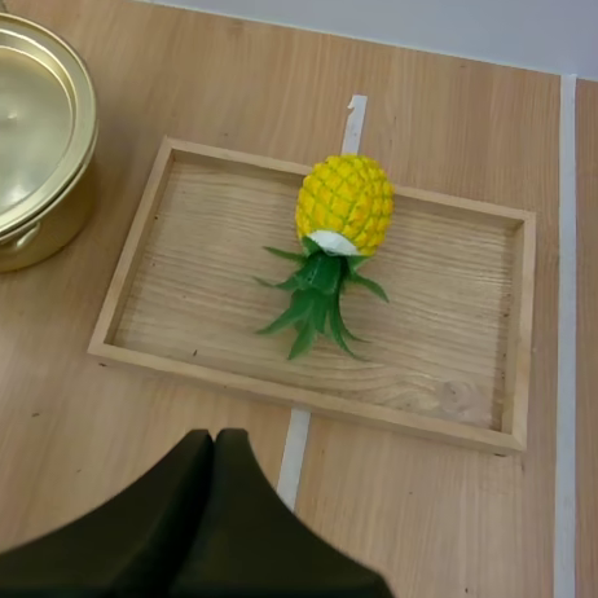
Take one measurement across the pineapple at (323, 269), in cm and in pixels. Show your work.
Real span ≈ 10.8 cm
Endpoints: (320, 333), (330, 158)
Apparent span = √((330 − 320)² + (333 − 158)²) = 175 px
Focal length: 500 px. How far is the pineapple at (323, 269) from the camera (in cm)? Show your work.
Depth = focal length × real span ÷ apparent span = 500 × 10.8 ÷ 175 = 30.9 cm
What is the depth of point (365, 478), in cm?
30.1
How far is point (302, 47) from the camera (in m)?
0.410
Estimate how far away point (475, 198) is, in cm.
36.7
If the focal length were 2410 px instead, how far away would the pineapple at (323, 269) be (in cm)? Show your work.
Depth = focal length × real span ÷ apparent span = 2410 × 10.8 ÷ 175 = 148.7 cm
